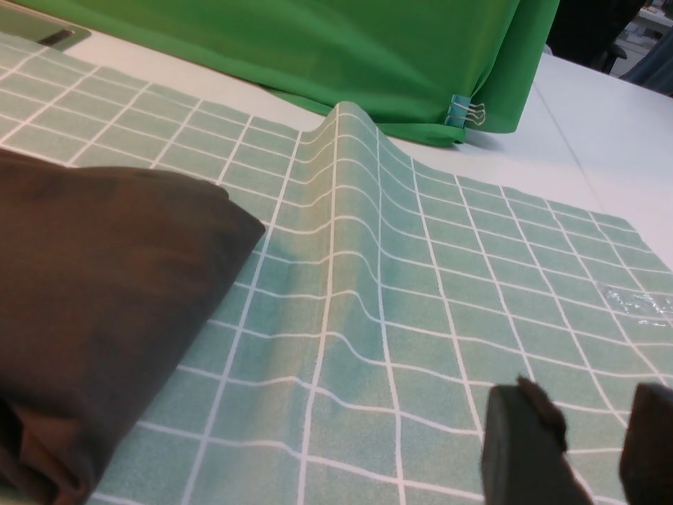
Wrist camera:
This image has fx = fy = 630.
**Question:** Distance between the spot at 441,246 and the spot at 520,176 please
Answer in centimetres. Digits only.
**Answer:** 23.7

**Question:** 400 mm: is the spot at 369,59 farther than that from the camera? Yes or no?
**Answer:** Yes

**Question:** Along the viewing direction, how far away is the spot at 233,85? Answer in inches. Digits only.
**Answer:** 26.7

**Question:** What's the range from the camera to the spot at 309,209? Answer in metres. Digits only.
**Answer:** 0.502

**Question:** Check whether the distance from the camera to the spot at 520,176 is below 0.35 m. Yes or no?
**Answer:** No

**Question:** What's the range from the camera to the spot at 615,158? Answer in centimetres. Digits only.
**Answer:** 86.9

